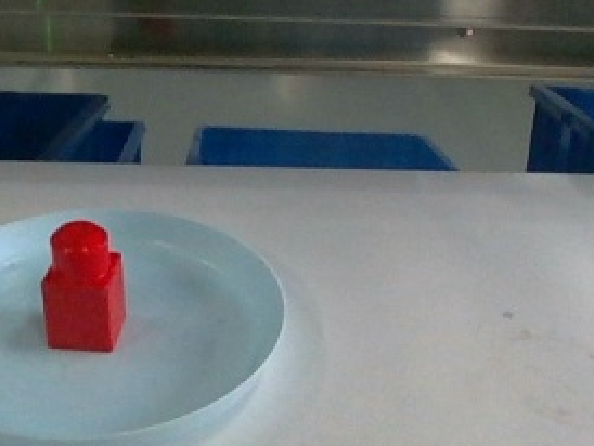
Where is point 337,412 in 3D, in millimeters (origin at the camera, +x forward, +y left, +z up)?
(382, -17, -84)

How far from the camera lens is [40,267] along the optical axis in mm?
455

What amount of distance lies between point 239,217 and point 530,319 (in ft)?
0.593

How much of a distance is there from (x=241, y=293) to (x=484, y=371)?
0.125m

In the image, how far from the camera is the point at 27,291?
1.430ft

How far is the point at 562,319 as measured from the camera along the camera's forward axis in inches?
18.15

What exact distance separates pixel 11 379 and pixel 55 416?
0.033 m

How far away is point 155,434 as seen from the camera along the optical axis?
0.342 metres

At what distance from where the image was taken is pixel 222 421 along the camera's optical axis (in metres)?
0.371

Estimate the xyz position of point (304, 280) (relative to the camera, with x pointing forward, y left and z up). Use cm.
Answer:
(47.3, -0.3, -3.2)

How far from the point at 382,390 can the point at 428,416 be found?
2.5 centimetres

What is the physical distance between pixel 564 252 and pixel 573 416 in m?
0.154

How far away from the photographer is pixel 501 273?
497mm

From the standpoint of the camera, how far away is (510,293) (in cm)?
47.9

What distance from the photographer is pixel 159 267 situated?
46.5 cm

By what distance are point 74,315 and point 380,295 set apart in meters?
0.165

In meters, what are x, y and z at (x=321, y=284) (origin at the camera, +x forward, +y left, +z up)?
(0.470, -0.013, -0.034)

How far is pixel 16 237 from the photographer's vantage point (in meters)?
0.464
